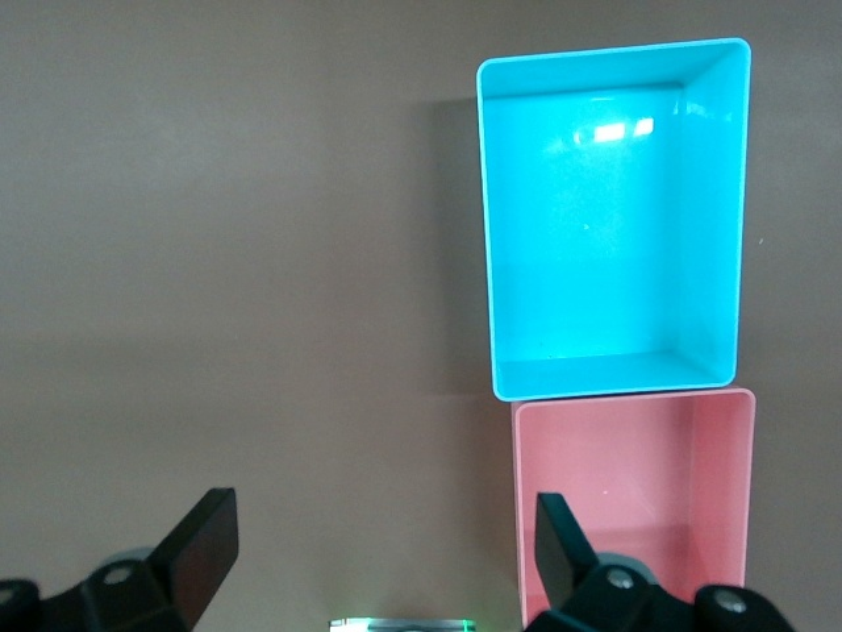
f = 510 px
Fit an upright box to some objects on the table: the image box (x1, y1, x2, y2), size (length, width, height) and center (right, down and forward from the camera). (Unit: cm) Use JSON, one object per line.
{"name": "blue plastic bin", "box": [478, 40, 750, 402], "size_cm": [32.1, 23.1, 9.4], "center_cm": [18.6, -8.8, 52.3]}

